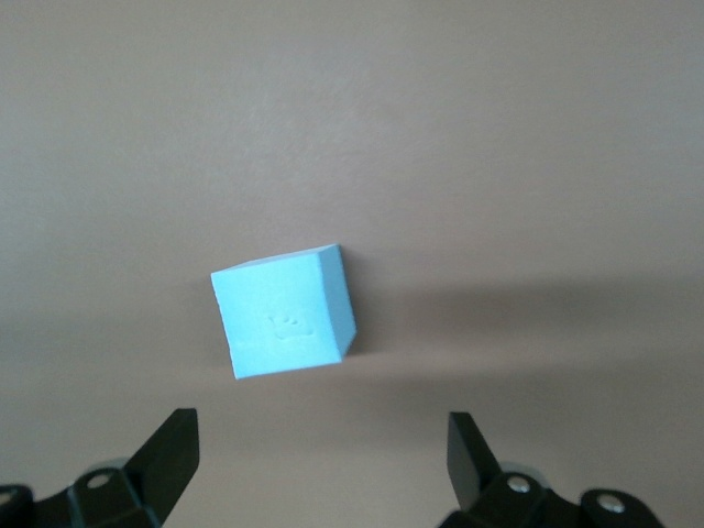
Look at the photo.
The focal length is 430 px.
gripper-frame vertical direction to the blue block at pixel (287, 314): Up.
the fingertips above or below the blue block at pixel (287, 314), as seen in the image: Below.
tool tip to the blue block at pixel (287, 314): 7.3 cm.
